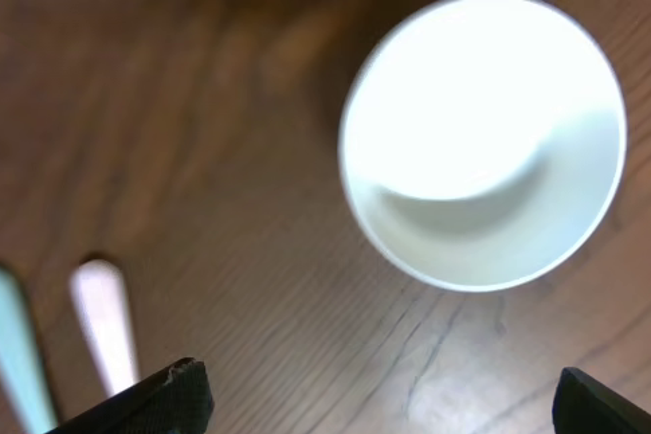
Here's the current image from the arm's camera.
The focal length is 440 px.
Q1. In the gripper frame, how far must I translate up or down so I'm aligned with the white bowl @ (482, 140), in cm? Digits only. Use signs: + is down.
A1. -2.6

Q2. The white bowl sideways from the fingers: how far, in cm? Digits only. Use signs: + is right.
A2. 5.2

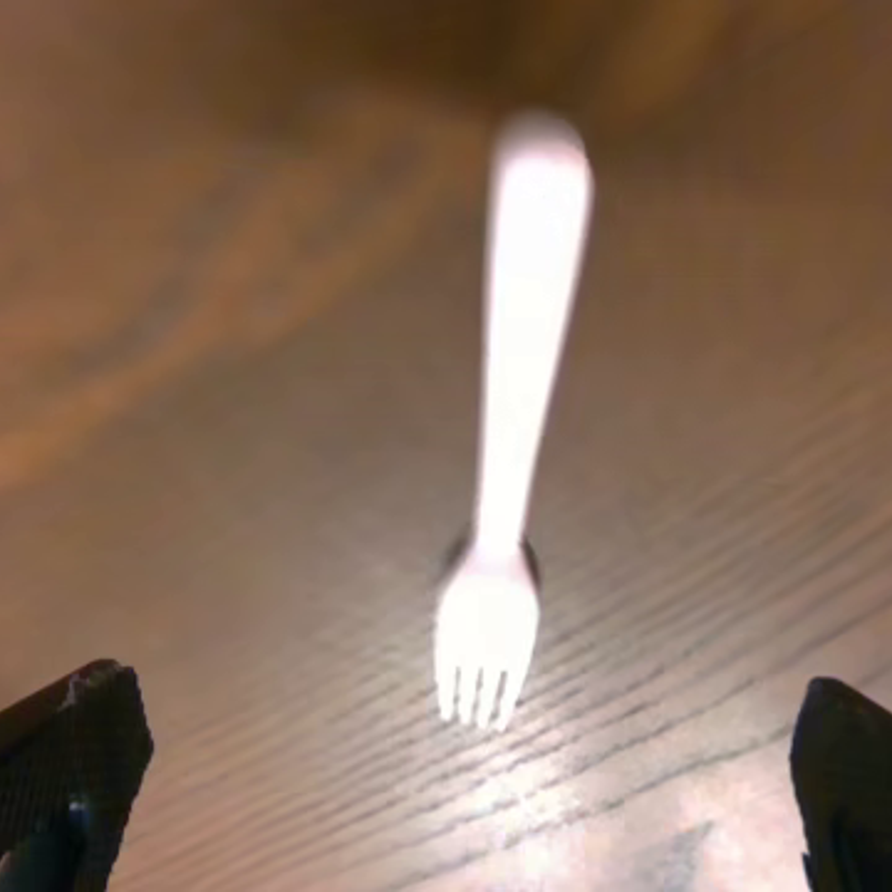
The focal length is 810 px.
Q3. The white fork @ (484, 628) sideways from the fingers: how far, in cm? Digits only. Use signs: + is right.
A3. 0.6

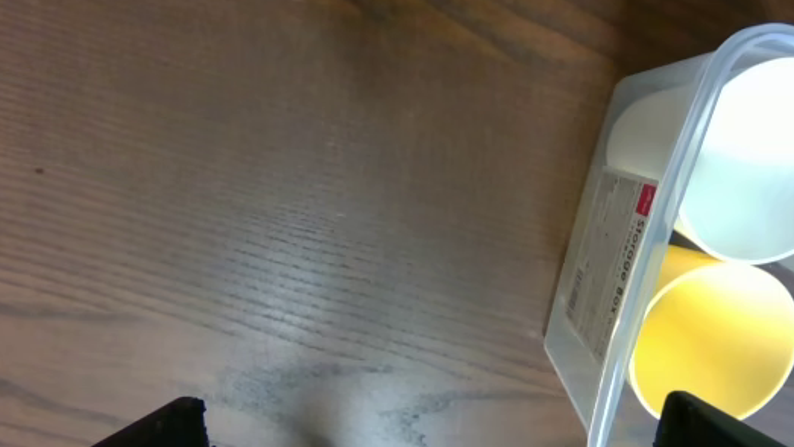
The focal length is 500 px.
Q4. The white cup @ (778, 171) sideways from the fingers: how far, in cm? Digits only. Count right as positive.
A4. 14.2

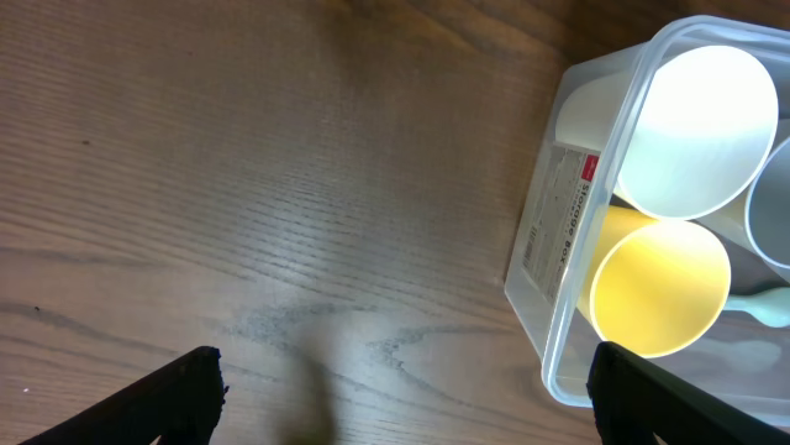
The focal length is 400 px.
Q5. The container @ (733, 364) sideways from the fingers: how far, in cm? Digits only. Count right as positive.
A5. 28.4

